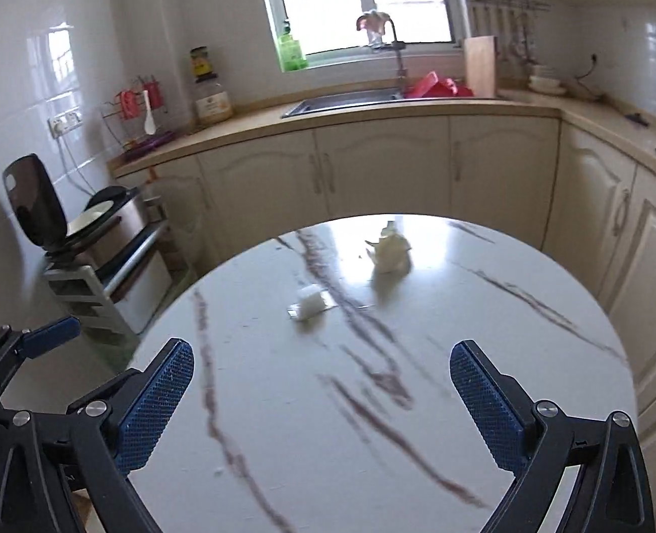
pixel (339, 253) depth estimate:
0.415 m.
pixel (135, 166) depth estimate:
0.953 m.
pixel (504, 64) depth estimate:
1.077 m.
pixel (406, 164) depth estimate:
0.913 m.
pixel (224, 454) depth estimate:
0.214 m.
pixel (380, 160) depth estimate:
0.915 m.
